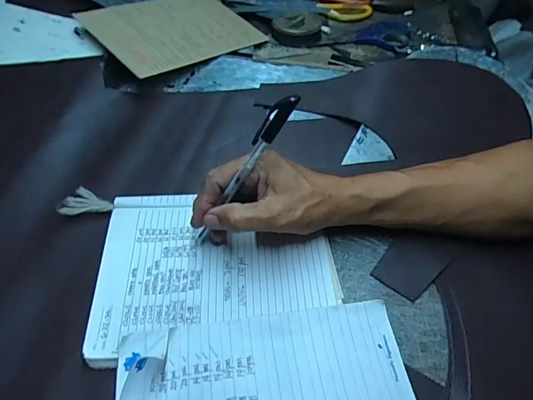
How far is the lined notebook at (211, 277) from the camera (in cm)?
34.3
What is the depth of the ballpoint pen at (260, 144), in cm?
31.5
